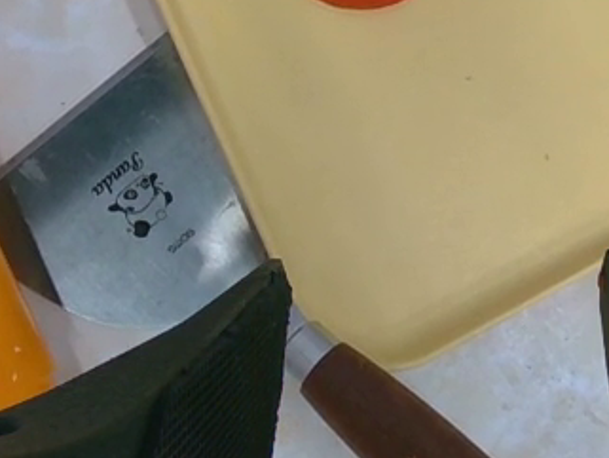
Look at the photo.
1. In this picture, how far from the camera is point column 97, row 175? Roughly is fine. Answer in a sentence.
Point column 97, row 175 is at a depth of 27cm.
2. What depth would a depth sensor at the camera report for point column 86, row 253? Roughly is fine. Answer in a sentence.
The distance between the camera and point column 86, row 253 comes out to 27cm.
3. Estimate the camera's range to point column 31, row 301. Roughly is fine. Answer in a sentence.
The camera is separated from point column 31, row 301 by 27cm.
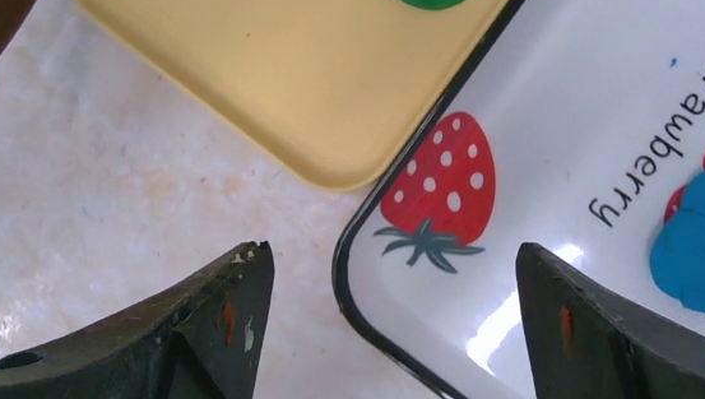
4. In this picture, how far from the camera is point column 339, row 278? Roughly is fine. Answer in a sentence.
Point column 339, row 278 is at a depth of 31cm.
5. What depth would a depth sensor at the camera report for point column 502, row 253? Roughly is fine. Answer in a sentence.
The distance between the camera and point column 502, row 253 comes out to 29cm.
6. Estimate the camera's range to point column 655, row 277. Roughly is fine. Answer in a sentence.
The camera is separated from point column 655, row 277 by 27cm.
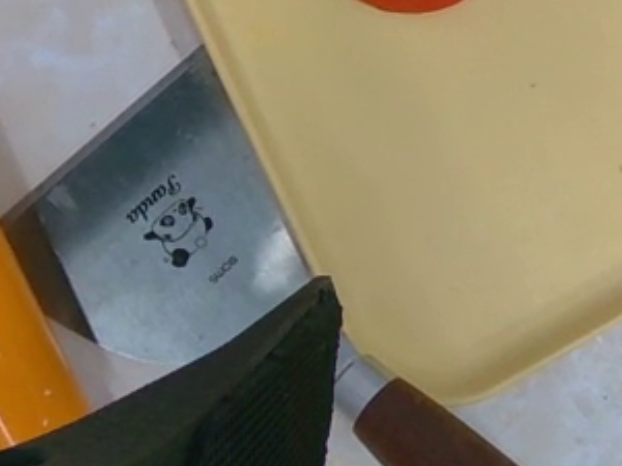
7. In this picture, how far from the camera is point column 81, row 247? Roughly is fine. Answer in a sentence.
Point column 81, row 247 is at a depth of 28cm.
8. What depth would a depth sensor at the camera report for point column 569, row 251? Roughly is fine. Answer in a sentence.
The distance between the camera and point column 569, row 251 comes out to 30cm.
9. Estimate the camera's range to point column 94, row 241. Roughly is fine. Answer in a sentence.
The camera is separated from point column 94, row 241 by 28cm.
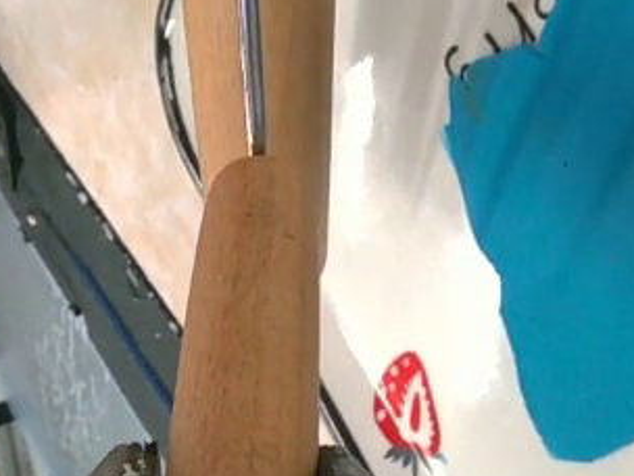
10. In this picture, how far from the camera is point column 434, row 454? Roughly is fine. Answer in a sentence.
Point column 434, row 454 is at a depth of 28cm.
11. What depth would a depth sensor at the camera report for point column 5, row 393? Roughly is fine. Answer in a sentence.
The distance between the camera and point column 5, row 393 comes out to 96cm.
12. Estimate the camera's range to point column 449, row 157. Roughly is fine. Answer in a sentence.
The camera is separated from point column 449, row 157 by 23cm.
